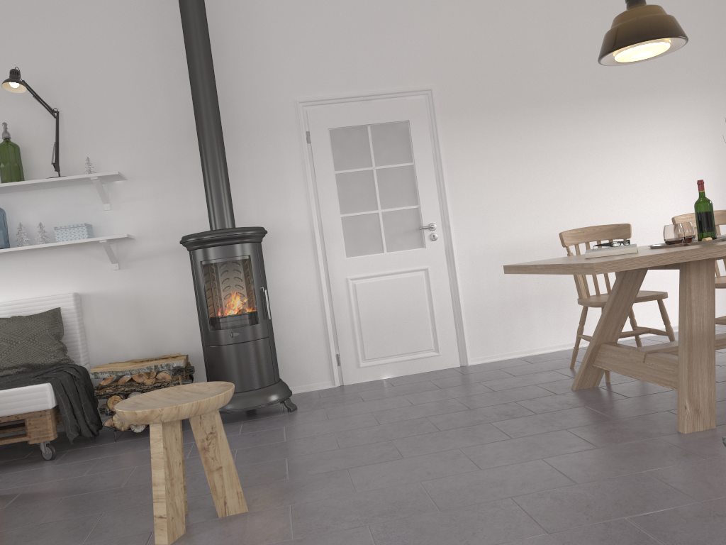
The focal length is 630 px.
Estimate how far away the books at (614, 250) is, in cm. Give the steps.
Opposite edges: (585, 253), (637, 247)
True size ≈ 25.3 cm
Size in pixels = √((637 - 585)² + (253 - 247)²) = 52 px
Depth = focal length · true size / size in pixels = 630 · 25.3 / 52 = 306.5 cm
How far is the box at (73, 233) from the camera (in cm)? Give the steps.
Opposite edges: (55, 234), (92, 230)
True size ≈ 25.0 cm
Size in pixels = √((92 - 55)² + (234 - 230)²) = 37 px
Depth = focal length · true size / size in pixels = 630 · 25.0 / 37 = 425.7 cm
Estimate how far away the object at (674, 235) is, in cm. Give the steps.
Opposite edges: (663, 233), (684, 233)
True size ≈ 10.4 cm
Size in pixels = 684 - 663 = 21 px
Depth = focal length · true size / size in pixels = 630 · 10.4 / 21 = 312.0 cm
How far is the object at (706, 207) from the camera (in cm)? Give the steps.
Opposite edges: (700, 179), (707, 238)
True size ≈ 28.9 cm
Size in pixels = √((707 - 700)² + (238 - 179)²) = 59 px
Depth = focal length · true size / size in pixels = 630 · 28.9 / 59 = 308.6 cm
